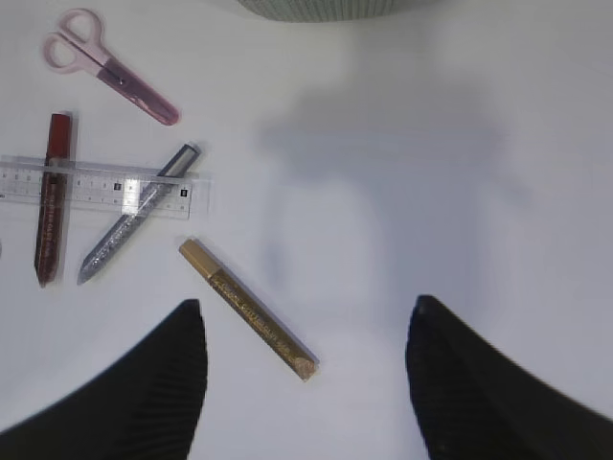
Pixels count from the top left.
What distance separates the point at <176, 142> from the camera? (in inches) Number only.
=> 13.9
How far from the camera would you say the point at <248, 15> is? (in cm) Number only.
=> 35.1
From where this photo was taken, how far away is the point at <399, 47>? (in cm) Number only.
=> 33.6
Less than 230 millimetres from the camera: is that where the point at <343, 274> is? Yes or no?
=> No.
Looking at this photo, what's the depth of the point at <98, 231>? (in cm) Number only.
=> 35.8
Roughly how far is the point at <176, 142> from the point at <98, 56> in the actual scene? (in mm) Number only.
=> 91
